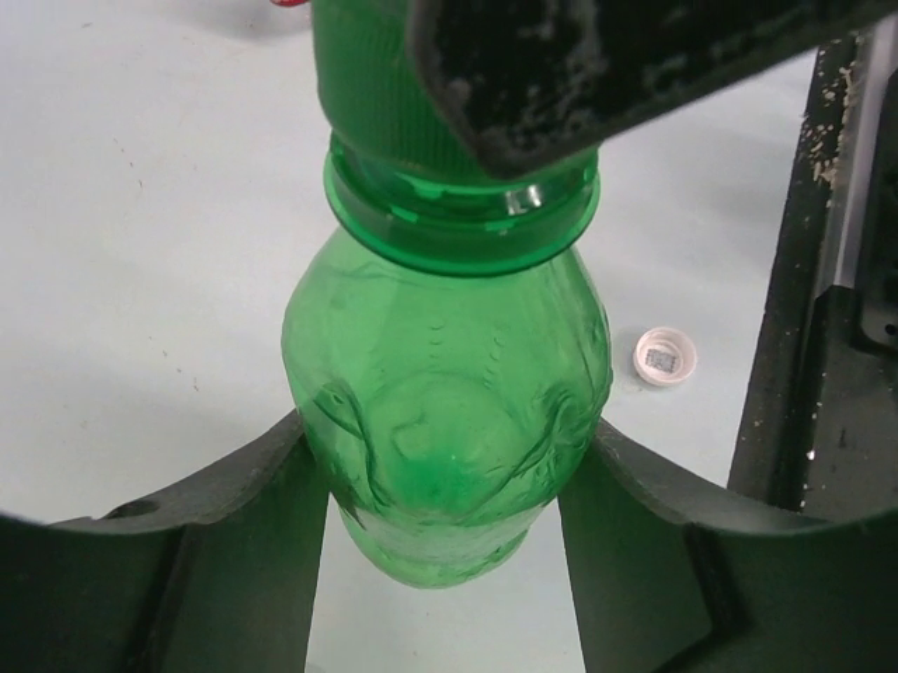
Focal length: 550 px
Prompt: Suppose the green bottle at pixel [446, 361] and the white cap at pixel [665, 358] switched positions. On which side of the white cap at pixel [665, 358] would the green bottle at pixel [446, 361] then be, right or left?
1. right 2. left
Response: 1. right

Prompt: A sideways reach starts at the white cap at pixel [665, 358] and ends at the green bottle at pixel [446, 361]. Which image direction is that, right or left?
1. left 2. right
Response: 1. left

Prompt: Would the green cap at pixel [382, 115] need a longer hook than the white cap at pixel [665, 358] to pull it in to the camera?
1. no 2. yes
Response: 1. no

